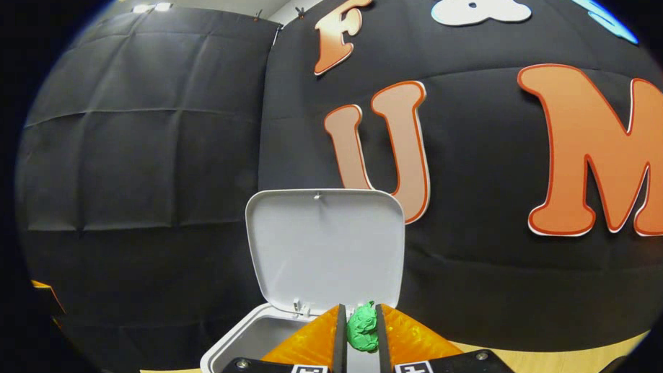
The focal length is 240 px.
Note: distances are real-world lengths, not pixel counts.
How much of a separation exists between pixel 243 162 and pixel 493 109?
72.4cm

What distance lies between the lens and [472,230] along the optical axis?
0.34m

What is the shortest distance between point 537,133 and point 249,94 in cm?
86.8

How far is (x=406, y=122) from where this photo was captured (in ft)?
1.26

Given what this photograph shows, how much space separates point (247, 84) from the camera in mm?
755

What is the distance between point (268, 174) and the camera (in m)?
0.78

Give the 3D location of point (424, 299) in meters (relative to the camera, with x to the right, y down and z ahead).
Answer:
(0.210, 0.292, 0.436)

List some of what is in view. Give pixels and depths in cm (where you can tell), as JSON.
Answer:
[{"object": "light wooden table", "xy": [581, 366]}, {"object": "raised lid", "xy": [325, 251], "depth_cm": 26.8}, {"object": "green crumpled paper ball", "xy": [363, 327], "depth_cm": 10.6}, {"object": "open bin", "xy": [249, 345], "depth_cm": 21.3}]

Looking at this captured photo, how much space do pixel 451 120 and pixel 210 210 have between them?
0.67 meters

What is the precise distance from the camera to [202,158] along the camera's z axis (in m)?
0.62

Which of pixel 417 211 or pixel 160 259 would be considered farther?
pixel 160 259

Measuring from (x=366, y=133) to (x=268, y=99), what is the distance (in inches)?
19.69

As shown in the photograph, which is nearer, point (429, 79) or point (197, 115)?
point (429, 79)

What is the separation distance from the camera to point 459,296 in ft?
1.20

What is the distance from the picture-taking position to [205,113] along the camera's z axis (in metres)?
0.63

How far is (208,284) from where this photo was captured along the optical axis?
1.878 ft

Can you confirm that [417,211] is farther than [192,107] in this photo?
No

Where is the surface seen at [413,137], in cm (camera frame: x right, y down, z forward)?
(14.4, -10.1, 38.1)
